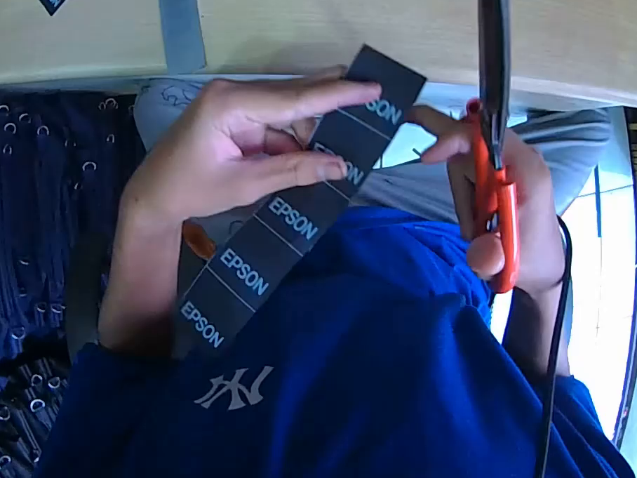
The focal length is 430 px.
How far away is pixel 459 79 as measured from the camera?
0.256 m

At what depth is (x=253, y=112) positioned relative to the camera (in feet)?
0.679

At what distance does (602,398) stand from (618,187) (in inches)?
27.05

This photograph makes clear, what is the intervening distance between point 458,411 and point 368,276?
229mm

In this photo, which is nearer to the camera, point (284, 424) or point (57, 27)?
point (284, 424)

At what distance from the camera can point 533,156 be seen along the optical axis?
0.206 metres

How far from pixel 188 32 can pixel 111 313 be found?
0.222 metres

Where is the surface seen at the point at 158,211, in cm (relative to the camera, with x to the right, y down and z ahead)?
(-9.0, -1.4, 23.1)

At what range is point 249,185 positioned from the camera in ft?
0.744

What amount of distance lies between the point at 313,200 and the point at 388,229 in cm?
26.5

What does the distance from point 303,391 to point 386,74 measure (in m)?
0.182

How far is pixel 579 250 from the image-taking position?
1008 mm

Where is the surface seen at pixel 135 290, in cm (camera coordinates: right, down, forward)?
(-13.1, 4.1, 29.1)

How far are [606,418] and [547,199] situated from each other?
1.413 metres

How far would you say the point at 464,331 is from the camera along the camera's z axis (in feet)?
1.103

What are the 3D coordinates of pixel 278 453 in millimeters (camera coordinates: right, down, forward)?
(-18, 109, 198)

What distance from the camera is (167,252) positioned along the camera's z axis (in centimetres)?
27.8

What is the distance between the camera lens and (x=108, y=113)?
0.786 meters

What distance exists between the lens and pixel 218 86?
0.204 meters
